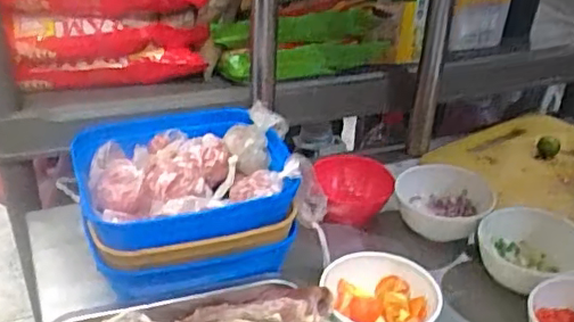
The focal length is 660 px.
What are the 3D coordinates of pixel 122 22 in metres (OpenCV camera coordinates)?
(-0.195, -0.165, 0.779)

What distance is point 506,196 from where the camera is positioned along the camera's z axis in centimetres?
82.0

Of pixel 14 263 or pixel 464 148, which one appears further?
pixel 14 263

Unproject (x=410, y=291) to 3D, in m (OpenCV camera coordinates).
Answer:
(0.118, 0.125, 0.639)

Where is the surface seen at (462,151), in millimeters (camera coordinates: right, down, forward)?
(234, -12, 905)

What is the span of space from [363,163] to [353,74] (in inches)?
5.36

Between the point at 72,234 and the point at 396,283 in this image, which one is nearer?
the point at 396,283

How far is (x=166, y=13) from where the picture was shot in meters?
0.784

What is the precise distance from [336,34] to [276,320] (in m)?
0.417

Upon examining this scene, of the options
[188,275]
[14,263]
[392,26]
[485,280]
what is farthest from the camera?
[14,263]

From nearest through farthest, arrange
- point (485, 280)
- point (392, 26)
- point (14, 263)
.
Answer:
point (485, 280) → point (392, 26) → point (14, 263)

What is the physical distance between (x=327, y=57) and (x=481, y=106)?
1.258 feet

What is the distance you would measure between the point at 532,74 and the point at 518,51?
0.039 meters

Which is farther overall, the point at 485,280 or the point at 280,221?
the point at 485,280

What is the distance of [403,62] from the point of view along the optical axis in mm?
893

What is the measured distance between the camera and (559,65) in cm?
97.9

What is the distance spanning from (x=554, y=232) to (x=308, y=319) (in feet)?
1.052

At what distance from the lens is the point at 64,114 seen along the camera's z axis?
75.9 cm

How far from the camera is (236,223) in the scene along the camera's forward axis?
1.945 ft

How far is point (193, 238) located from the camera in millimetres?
584

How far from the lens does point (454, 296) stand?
2.257ft

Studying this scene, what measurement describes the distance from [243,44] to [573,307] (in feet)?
1.521

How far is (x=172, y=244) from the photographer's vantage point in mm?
581
